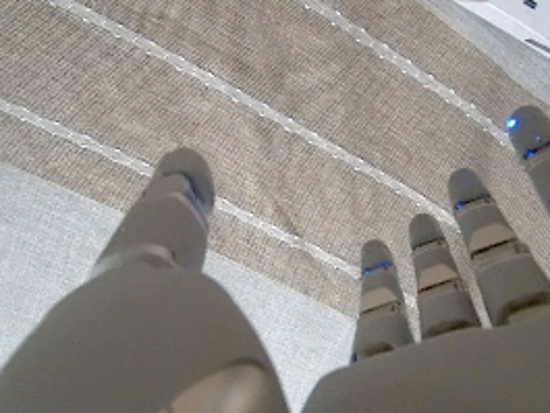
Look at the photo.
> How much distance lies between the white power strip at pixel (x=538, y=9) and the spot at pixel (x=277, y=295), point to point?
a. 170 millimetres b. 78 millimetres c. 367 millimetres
c. 367 millimetres
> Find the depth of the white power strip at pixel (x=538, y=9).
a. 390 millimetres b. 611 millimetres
a. 390 millimetres
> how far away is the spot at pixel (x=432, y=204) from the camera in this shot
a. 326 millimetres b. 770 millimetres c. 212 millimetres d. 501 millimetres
d. 501 millimetres
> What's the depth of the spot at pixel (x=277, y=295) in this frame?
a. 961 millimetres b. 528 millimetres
b. 528 millimetres
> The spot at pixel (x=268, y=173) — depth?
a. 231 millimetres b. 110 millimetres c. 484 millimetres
c. 484 millimetres
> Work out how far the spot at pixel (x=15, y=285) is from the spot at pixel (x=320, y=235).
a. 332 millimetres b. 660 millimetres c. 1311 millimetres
a. 332 millimetres
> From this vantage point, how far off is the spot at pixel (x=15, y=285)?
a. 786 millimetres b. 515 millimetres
b. 515 millimetres
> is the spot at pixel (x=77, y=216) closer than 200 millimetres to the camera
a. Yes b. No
b. No
